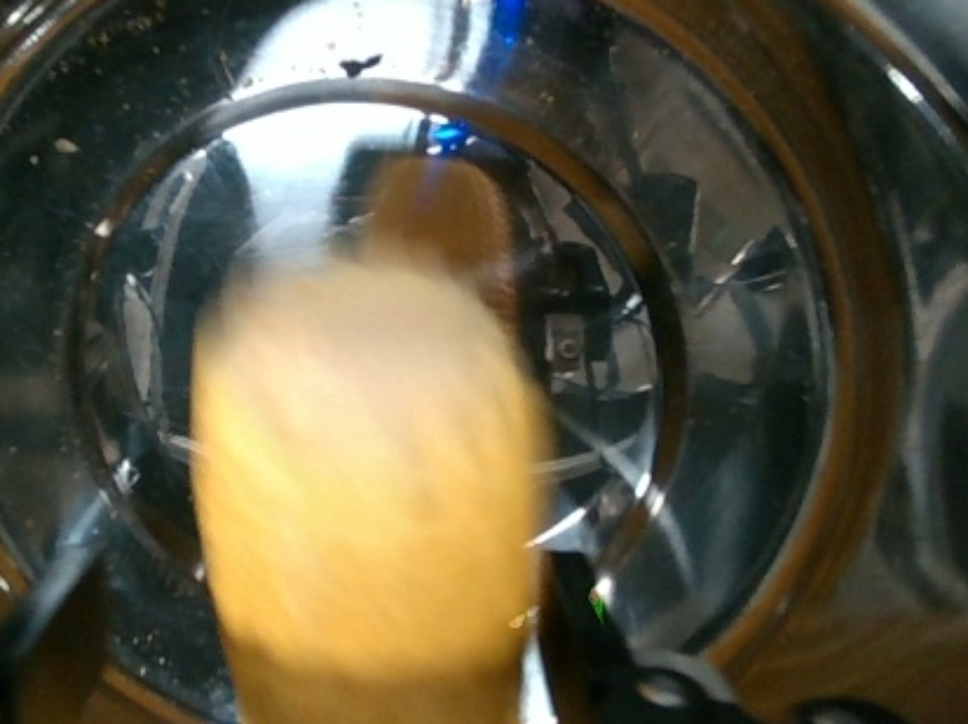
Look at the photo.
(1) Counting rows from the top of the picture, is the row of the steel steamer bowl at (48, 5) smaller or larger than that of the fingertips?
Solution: smaller
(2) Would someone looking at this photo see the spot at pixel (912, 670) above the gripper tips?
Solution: no
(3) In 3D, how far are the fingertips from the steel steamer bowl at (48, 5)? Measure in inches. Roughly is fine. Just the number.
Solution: 5
